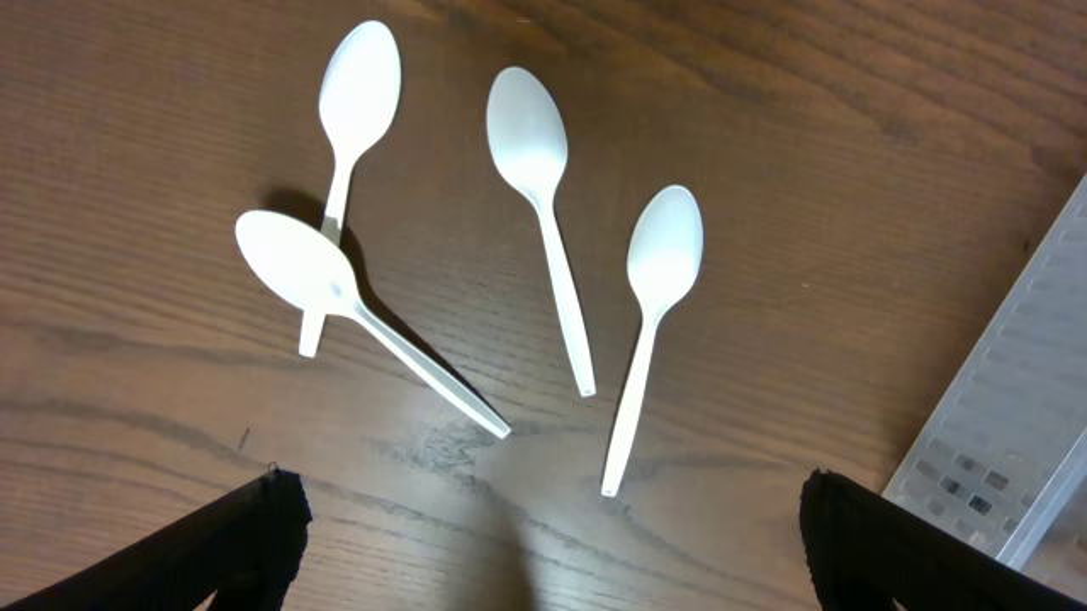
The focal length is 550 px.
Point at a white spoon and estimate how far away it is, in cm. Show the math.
Position in the image: (527, 134)
Edge pixels: (513, 69), (575, 382)
Apparent size = sqrt((575 - 513)**2 + (382 - 69)**2) = 319 px
Actual size ~ 16.0 cm
Distance = focal length * actual size / apparent size = 550 * 16.0 / 319 = 27.6 cm
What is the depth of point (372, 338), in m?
0.287
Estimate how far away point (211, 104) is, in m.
0.266
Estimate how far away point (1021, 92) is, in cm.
27.2
